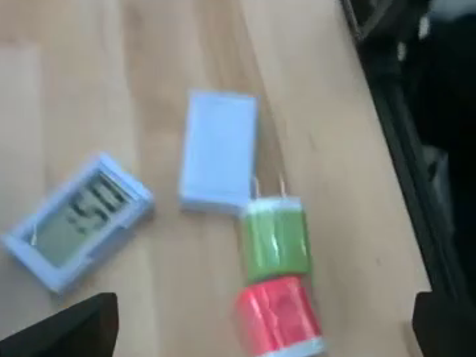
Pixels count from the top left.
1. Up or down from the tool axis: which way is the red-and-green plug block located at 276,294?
down
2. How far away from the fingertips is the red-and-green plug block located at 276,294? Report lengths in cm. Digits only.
7
